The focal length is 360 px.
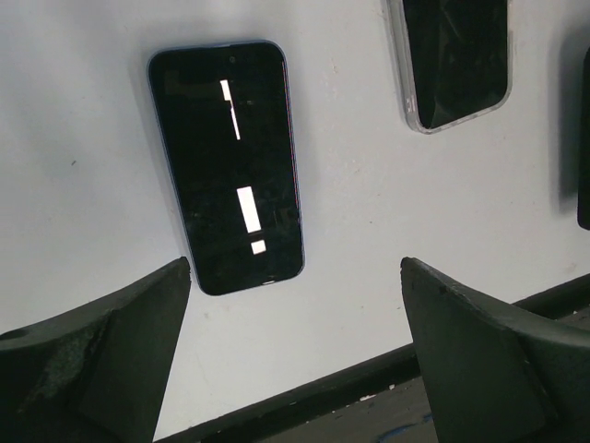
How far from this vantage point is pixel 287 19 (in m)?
0.193

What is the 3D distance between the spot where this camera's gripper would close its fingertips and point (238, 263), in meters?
0.091

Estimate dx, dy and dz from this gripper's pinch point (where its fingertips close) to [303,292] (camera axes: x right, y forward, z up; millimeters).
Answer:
(6, 113, -32)

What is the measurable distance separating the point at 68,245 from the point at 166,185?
0.212 feet

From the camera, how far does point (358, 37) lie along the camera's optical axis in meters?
0.207

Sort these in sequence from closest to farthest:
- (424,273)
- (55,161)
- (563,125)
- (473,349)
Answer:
(473,349) → (424,273) → (55,161) → (563,125)

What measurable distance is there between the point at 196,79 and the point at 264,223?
91 mm

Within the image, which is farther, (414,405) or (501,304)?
(414,405)

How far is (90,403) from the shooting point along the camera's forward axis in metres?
0.079

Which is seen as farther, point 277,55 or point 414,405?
point 414,405

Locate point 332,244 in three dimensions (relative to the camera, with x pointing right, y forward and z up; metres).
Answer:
(0.024, 0.254, -0.014)

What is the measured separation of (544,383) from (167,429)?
28.7 centimetres

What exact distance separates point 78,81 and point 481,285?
1.076ft

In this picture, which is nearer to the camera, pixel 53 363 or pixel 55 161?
pixel 53 363

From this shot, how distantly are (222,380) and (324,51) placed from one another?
239 mm

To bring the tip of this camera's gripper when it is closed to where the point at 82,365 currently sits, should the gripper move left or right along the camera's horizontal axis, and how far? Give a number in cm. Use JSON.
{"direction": "left", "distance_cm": 4.4}

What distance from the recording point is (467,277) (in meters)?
0.306

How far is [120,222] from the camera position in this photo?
0.680ft

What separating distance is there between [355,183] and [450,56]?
95mm

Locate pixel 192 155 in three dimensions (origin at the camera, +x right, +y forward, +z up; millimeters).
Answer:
(-59, 198, 38)

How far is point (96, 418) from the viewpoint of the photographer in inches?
3.20

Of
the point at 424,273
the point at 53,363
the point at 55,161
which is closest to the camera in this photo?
the point at 53,363

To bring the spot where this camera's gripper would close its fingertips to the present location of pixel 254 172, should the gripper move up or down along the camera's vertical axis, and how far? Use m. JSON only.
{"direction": "up", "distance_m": 0.048}

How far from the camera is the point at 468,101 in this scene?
0.762 feet

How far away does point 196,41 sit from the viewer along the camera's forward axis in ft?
0.605

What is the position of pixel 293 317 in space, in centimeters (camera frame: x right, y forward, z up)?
(-0.3, 26.8, -6.9)

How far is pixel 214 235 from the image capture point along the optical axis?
0.722ft
